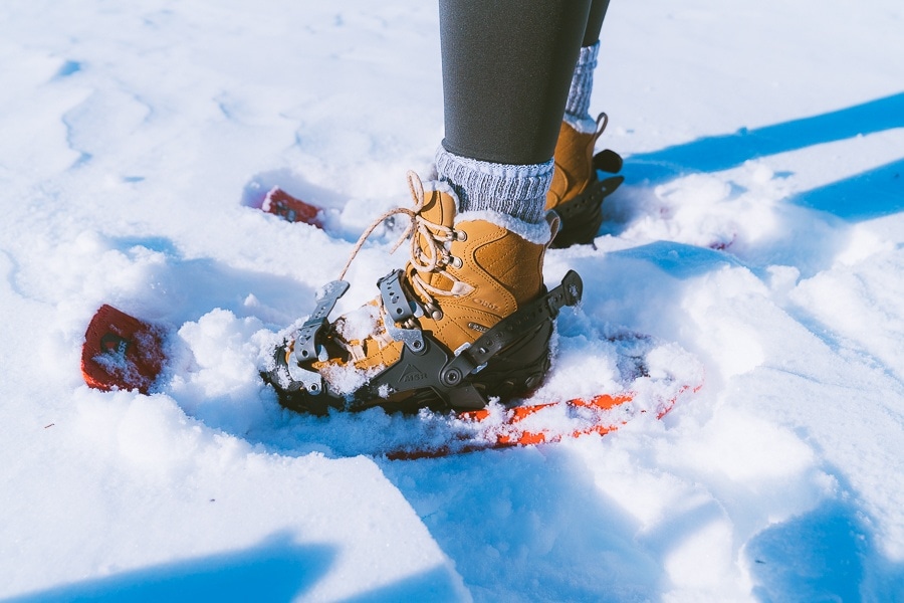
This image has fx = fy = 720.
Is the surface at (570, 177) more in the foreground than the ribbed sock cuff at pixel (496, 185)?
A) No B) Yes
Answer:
A)
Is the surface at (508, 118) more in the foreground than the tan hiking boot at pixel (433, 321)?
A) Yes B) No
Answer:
A)
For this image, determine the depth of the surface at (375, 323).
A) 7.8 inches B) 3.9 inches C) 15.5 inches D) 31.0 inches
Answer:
D)
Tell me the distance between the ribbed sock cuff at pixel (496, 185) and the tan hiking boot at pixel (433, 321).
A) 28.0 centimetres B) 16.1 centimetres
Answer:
B)
